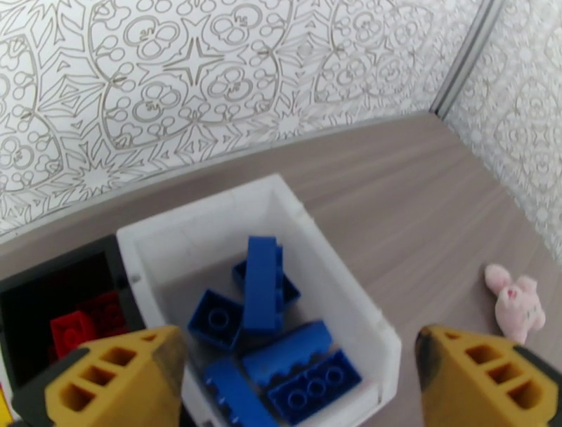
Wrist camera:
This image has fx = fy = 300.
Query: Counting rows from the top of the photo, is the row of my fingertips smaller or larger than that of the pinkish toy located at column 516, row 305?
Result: The row number is larger for the fingertips.
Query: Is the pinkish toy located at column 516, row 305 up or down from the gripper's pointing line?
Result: In gripper coordinates, the vertical direction toward the pinkish toy located at column 516, row 305 is down.
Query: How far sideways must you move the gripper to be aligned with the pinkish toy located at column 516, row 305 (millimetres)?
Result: 233 mm right to line up with the pinkish toy located at column 516, row 305.
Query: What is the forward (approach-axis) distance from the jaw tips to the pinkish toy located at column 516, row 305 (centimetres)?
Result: Approximately 8.9 cm.
